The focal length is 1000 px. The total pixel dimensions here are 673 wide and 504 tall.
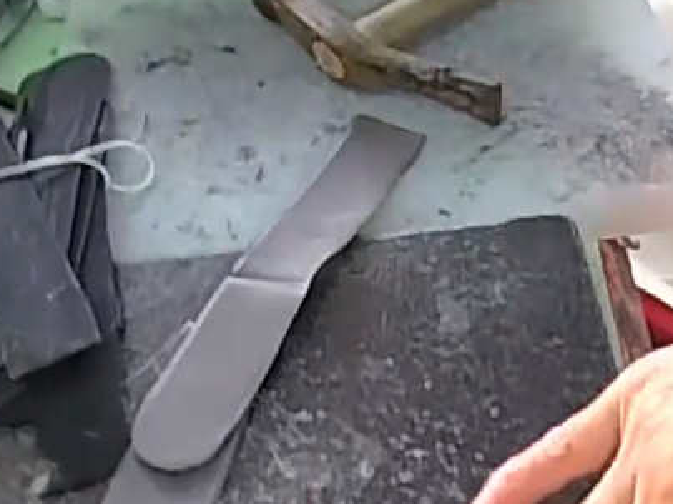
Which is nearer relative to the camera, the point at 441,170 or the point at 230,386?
the point at 230,386

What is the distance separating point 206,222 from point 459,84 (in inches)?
4.86

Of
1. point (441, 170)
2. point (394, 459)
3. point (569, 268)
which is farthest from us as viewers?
point (441, 170)

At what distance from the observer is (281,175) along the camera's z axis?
1.410ft

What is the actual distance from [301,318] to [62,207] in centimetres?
11.4

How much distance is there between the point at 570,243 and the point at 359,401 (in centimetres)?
10.6

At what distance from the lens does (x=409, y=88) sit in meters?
0.442

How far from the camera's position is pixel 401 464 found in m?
0.336

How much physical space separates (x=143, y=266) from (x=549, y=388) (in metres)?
0.167

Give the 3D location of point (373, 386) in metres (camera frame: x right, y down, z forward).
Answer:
(0.013, 0.047, 0.356)

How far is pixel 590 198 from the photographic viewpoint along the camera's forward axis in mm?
406

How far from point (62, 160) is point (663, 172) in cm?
25.4

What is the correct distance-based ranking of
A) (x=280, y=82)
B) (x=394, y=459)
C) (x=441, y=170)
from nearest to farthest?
(x=394, y=459) < (x=441, y=170) < (x=280, y=82)

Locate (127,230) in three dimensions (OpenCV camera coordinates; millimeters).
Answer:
(-87, -9, 417)

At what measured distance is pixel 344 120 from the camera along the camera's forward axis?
0.446 meters

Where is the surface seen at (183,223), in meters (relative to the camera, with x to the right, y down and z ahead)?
(-0.064, -0.012, 0.418)

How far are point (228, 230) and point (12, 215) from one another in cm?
8.9

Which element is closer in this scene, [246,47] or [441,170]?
[441,170]

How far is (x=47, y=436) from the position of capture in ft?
1.158

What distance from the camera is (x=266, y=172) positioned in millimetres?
433

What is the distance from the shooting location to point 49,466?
1.142 feet

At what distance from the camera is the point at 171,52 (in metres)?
0.493

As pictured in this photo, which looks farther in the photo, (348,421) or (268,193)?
(268,193)
